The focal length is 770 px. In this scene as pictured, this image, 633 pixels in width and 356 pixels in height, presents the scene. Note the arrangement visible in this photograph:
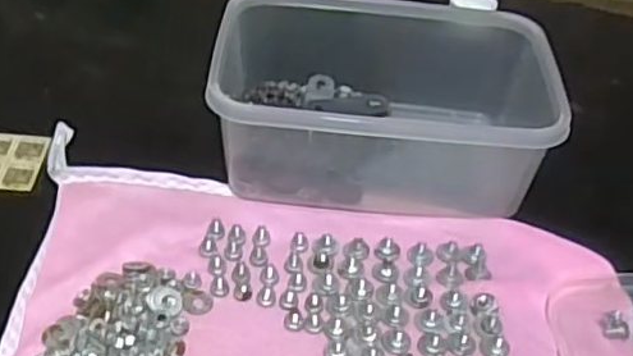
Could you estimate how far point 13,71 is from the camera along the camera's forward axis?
0.657 metres

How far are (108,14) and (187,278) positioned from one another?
13.26 inches

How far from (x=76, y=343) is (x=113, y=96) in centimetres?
25.9

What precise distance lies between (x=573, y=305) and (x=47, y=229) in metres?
0.352

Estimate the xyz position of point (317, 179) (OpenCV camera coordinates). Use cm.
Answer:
(0.1, 0.2, 56.6)

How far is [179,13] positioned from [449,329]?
0.420 meters

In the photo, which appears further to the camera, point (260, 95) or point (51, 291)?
point (260, 95)

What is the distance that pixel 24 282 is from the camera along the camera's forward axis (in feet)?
1.595

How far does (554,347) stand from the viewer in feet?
1.574

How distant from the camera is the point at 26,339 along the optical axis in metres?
0.456

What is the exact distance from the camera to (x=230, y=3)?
587 mm

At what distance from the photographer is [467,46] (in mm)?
642

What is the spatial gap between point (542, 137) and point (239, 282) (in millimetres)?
223

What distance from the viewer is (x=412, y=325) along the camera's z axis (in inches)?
19.08

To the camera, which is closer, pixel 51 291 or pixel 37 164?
pixel 51 291

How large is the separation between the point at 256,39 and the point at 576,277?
0.307 meters

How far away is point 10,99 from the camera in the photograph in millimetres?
631

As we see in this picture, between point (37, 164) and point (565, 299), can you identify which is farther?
point (37, 164)

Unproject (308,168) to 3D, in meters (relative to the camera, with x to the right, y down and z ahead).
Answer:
(-0.005, -0.006, 0.568)

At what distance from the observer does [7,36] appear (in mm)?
690

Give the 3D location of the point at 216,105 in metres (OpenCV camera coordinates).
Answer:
(-0.066, -0.047, 0.515)
